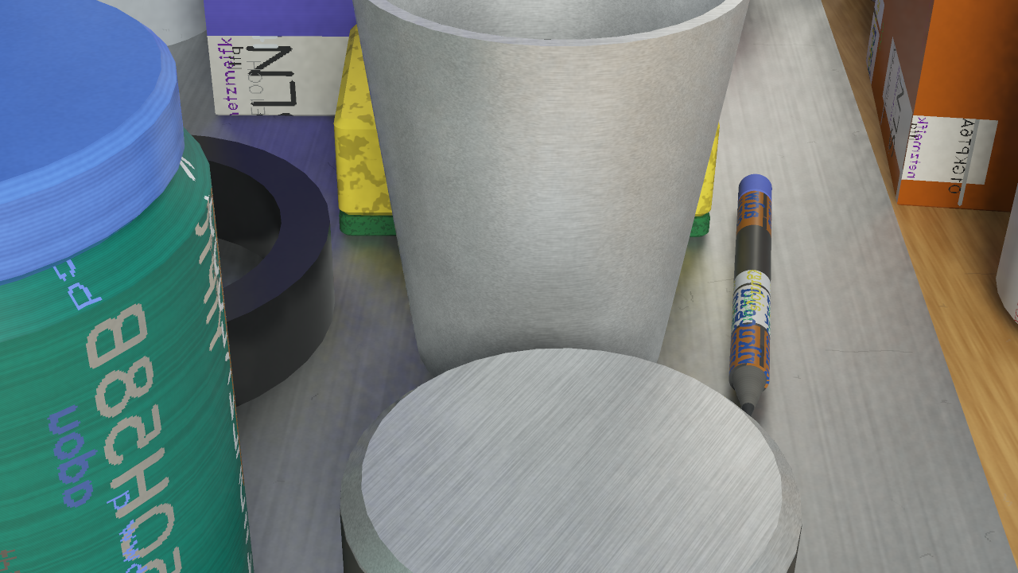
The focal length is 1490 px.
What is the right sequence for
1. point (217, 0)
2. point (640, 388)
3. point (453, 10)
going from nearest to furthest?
point (640, 388)
point (453, 10)
point (217, 0)

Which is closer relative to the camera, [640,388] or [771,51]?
[640,388]

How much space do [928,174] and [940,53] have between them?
0.122 ft

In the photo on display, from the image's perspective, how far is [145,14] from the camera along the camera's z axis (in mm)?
499

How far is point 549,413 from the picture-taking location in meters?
0.288

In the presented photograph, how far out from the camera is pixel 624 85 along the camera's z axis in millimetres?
288

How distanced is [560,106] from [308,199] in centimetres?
10.8

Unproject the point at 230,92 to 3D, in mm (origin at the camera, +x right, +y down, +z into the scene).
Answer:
(-86, -60, 462)

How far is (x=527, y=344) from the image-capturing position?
0.330 m

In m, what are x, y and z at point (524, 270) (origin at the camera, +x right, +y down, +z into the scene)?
(0.003, -0.003, 0.316)

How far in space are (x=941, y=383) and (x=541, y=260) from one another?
109mm

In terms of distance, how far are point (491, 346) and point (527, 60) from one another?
76mm

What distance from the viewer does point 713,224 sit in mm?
416

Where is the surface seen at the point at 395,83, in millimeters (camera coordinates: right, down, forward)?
(-23, -41, 302)

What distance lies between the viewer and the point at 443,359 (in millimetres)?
346

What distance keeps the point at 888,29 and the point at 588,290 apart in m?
0.194

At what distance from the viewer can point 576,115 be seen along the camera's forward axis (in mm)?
290

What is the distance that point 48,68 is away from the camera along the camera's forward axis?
8.59 inches

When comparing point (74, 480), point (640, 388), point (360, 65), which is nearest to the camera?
point (74, 480)

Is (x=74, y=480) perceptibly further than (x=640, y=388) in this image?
No

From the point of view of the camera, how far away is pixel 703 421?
0.942 ft

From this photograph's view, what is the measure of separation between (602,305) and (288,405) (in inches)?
3.07
